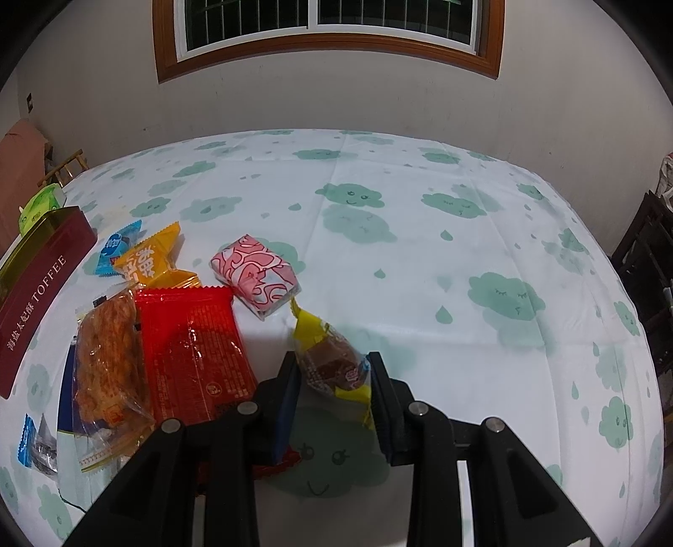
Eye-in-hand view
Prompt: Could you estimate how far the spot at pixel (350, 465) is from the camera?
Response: 9.6 cm

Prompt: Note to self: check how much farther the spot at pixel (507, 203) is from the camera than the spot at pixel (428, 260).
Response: 7.2 cm

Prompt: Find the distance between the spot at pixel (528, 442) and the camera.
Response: 9.2 cm

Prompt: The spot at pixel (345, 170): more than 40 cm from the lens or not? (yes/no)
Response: no

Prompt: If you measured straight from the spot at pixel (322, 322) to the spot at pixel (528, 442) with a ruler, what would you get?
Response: 13.4 cm

